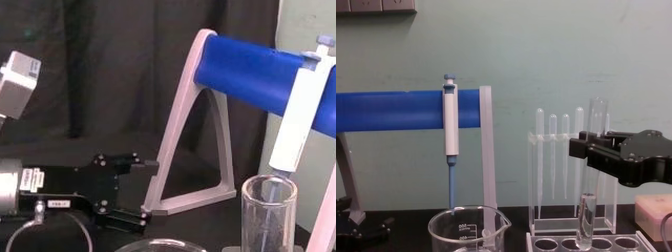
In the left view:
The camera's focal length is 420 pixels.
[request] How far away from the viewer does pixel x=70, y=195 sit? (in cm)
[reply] 44.3
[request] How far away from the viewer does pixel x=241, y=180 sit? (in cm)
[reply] 114.2
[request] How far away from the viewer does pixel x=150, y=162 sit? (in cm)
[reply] 51.7
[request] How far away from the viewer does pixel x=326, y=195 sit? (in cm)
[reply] 37.6
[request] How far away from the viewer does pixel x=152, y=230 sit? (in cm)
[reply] 59.3
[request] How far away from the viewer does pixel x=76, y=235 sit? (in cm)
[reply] 57.1
